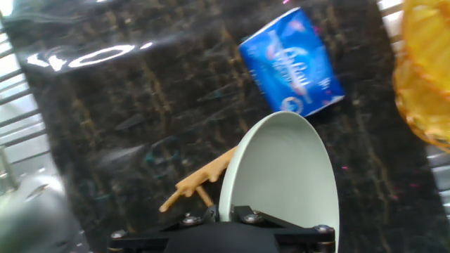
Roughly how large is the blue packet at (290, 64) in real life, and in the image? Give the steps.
Physical size ≈ 14.1 cm
Edges: (267, 25), (317, 110)
Size in the image = sqrt((317 - 267)^2 + (110 - 25)^2) = 99 px
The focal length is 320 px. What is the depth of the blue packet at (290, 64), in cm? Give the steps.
Distance = focal length * physical size / size in the image = 320 * 14.1 / 99 = 45.6 cm
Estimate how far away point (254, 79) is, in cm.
50.7
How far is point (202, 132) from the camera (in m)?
0.541
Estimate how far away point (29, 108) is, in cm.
60.1
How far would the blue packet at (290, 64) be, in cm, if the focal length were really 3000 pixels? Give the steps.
Distance = focal length * physical size / size in the image = 3000 * 14.1 / 99 = 427.3 cm
